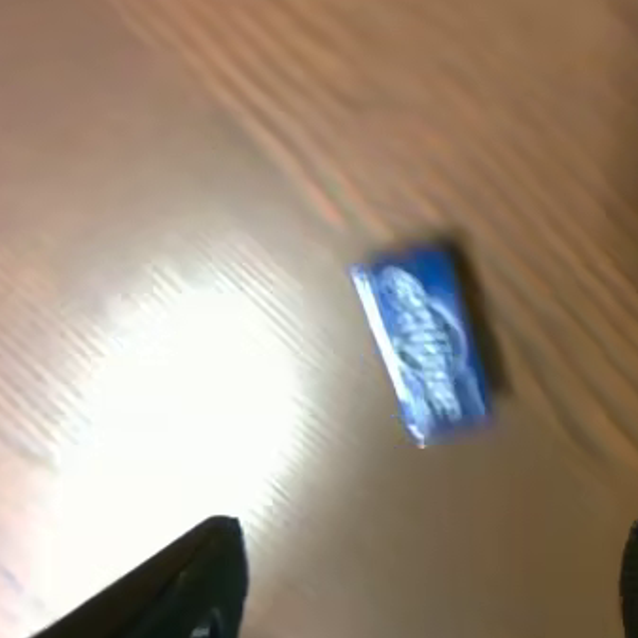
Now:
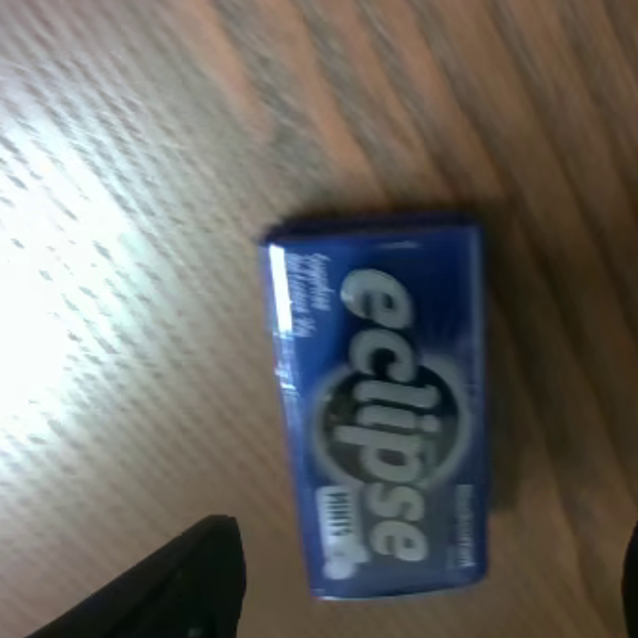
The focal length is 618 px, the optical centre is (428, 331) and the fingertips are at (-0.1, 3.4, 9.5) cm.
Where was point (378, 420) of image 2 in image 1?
[419, 338]
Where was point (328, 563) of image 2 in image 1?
[408, 408]
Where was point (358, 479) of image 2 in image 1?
[416, 369]
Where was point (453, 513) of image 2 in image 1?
[467, 383]
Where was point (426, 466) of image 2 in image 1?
[448, 359]
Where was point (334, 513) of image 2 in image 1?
[406, 383]
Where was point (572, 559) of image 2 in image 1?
[557, 422]
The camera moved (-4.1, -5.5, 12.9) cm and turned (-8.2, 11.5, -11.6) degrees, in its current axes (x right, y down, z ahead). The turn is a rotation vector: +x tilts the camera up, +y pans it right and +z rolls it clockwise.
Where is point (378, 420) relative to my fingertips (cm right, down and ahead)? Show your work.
Same point in image 1: (419, 338)
Lens distortion: small
Corrected for the turn = (419, 338) rotated by (8.2, -11.5, 11.6) degrees = (301, 234)
Parallax in y = 234 - 420 = -186 px
Pixels from centre = 234 - 331 = -97 px
Depth = (focal length * move down - pixels from centre * move ahead) / parallax = (618 * (-5.5) - (-97) * 12.9) / (-186) = (-3399 - (-1251.3)) / (-186) = -2147.7 / (-186) = 11.5 cm
Right of the camera = (x - centre x) * depth / focal length = (378 - 428) * 11.5 / 618 = -0.9 cm
Down from the camera = (y - centre y) * depth / focal length = (420 - 331) * 11.5 / 618 = 1.7 cm
From the fingertips = (right, down, depth) - fingertips = (-0.9, 1.7, 11.5) - (-0.1, 3.4, 9.5) = (-0.8, -1.7, 2.0) cm
Between the fingers? no
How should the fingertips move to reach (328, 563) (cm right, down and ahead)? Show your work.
Same point in image 1: (408, 408)
Lens distortion: small
Corrected for the turn = (408, 408) rotated by (8.2, -11.5, 11.6) degrees = (276, 302)
Parallax in y = 302 - 563 = -261 px
Pixels from centre = 302 - 331 = -29 px
Depth = (focal length * move down - pixels from centre * move ahead) / parallax = (618 * (-5.5) - (-29) * 12.9) / (-261) = (-3399 - (-374.1)) / (-261) = -3024.9 / (-261) = 11.6 cm
Right of the camera = (x - centre x) * depth / focal length = (328 - 428) * 11.6 / 618 = -1.9 cm
Down from the camera = (y - centre y) * depth / focal length = (563 - 331) * 11.6 / 618 = 4.4 cm
From the fingertips = (right, down, depth) - fingertips = (-1.9, 4.4, 11.6) - (-0.1, 3.4, 9.5) = (-1.8, 1.0, 2.1) cm
Between the fingers? no
